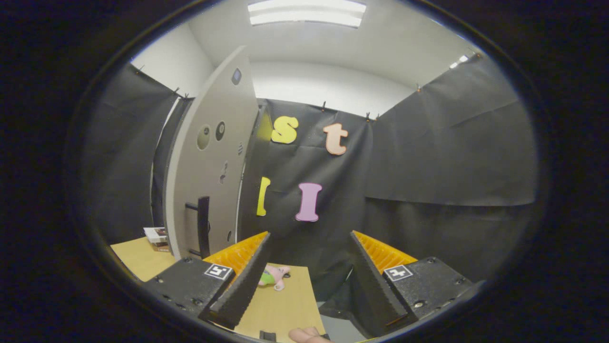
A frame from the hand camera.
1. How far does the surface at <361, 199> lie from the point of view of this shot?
1017mm
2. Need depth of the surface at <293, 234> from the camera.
997mm
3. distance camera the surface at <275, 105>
1098mm
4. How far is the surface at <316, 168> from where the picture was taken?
1056mm
